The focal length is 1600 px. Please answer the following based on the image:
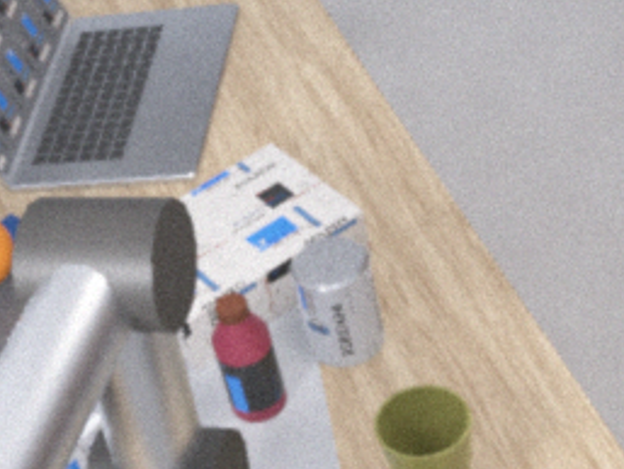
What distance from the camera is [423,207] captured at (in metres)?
1.695

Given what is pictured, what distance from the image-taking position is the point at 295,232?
1603 millimetres

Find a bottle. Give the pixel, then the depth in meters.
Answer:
(246,360), 1.455 meters

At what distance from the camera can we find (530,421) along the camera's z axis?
4.778ft

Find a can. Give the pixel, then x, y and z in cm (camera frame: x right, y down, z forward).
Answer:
[338,302], at (2.4, 6.2, 148.1)

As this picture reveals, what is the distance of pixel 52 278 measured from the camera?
107.0cm

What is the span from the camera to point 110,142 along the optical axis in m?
1.857

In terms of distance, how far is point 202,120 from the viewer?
185.8 centimetres

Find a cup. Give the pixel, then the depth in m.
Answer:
[426, 433], 1.399 m

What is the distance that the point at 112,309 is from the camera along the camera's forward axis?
1.062 metres

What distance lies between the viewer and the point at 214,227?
64.18 inches

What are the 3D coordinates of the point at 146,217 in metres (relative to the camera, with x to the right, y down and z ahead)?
(-0.111, -0.011, 1.072)
